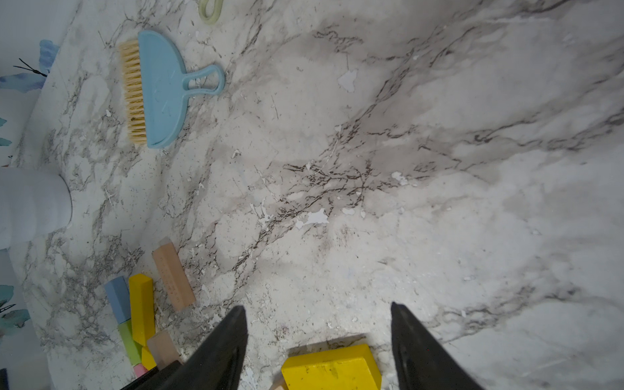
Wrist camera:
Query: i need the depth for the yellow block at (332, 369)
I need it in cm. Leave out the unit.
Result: 19.5
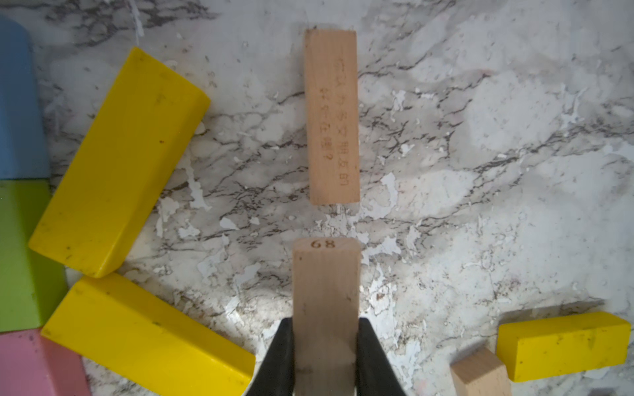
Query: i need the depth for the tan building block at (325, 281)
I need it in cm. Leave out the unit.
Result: 7.3
